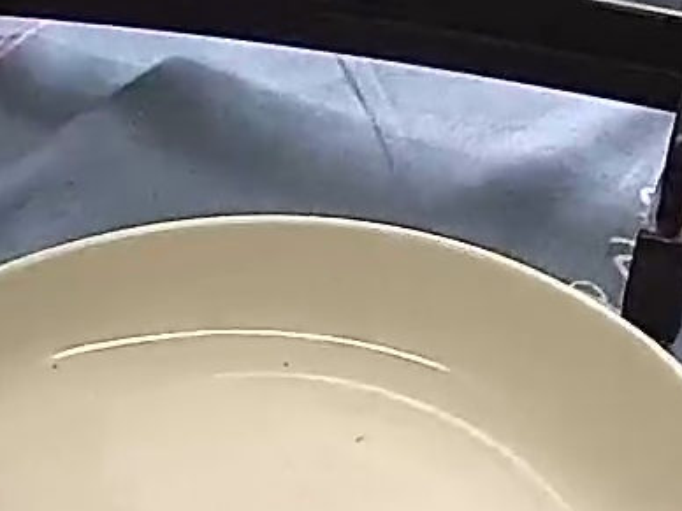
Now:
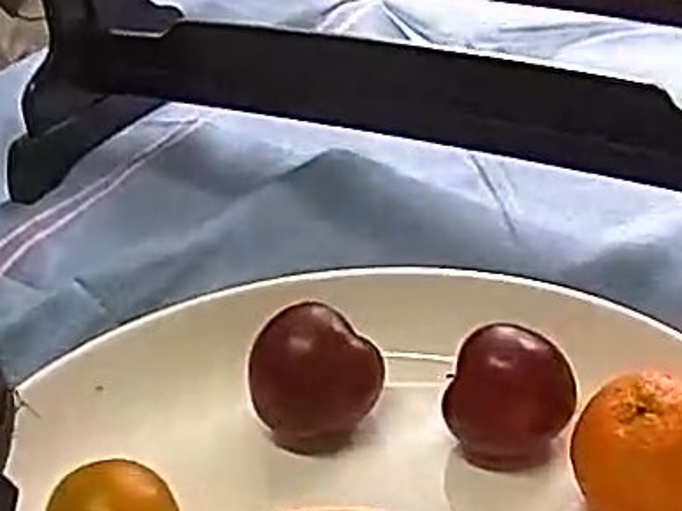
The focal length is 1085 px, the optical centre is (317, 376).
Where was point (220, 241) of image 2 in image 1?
[35, 184]
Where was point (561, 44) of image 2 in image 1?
out of view
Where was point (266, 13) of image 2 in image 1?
out of view
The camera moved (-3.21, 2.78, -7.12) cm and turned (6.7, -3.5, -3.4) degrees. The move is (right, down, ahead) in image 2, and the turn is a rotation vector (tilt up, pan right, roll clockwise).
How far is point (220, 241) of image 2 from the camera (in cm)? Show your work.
Match in image 1: (35, 184)
Lens distortion: too large to triangulate
Depth by eye ≈ 43.9 cm
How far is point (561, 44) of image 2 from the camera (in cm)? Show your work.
Match in image 1: out of view, so can't triangulate
Depth by eye ≈ 56.0 cm
